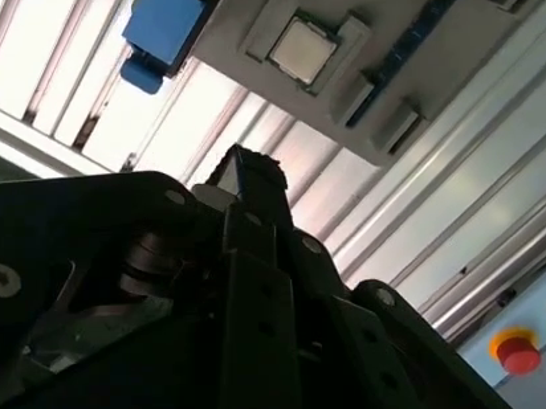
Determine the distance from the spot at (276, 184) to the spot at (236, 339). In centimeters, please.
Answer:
7.9
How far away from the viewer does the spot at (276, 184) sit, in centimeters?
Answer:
15.3
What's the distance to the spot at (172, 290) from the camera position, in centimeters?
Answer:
11.0
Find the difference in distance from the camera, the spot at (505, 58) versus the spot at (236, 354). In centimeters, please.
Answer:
28.9
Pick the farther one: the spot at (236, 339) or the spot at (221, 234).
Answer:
spot at (221, 234)
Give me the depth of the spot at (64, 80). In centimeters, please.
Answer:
35.5
